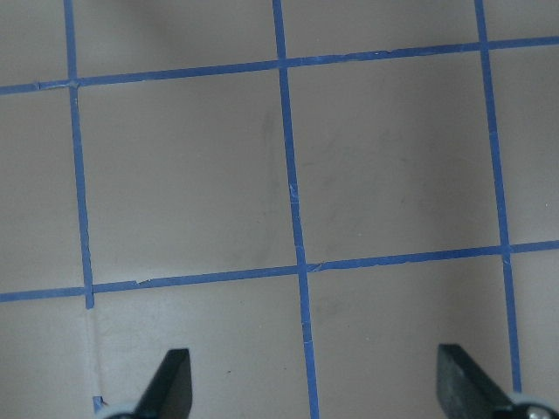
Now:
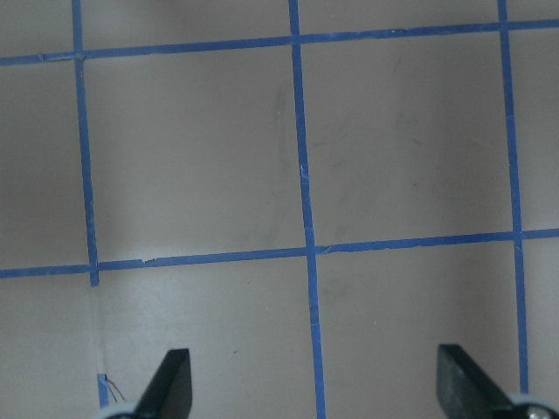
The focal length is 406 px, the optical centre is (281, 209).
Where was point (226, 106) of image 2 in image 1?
[216, 130]
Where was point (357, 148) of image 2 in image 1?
[345, 167]
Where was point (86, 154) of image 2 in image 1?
[80, 179]
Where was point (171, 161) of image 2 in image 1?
[164, 184]
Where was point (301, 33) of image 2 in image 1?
[288, 57]
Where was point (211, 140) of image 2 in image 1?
[203, 162]
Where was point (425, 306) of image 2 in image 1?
[417, 321]
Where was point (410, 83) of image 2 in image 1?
[395, 103]
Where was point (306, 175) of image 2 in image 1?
[295, 195]
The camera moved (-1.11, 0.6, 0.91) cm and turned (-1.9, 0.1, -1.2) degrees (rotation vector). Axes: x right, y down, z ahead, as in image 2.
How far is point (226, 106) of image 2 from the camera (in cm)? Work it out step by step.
Match in image 1: (216, 130)
Lens distortion: small
With the camera's turn undone = (216, 130) rotated by (1.9, -0.1, 1.2) degrees = (217, 115)
Shift in x = 217 - 226 = -9 px, too small to triangulate
Estimated depth ≈ 45.7 cm
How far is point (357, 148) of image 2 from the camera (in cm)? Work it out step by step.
Match in image 1: (345, 167)
Lens distortion: small
With the camera's turn undone = (345, 167) rotated by (1.9, -0.1, 1.2) degrees = (346, 155)
Shift in x = 346 - 357 = -11 px
Pixels from centre = 346 - 281 = 65 px
Depth = (focal length × move right - pixels from centre × move ahead) / shift = (406 × (-1.11) - 65 × 0.91) / (-11) = (-450.66 - 59.15) / (-11) = -509.81 / (-11) = 46.3 cm
